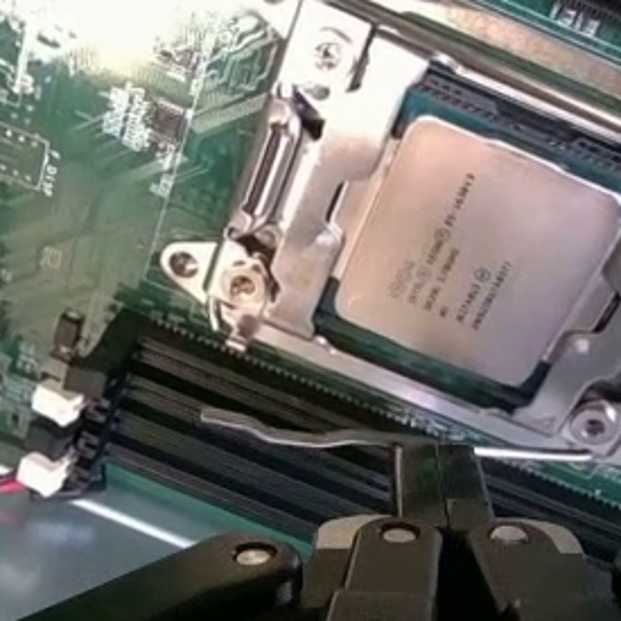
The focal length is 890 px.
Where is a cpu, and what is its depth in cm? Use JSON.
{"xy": [477, 263], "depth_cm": 14.8}
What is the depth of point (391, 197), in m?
0.146
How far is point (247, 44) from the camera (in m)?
0.145
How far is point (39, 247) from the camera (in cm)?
17.1
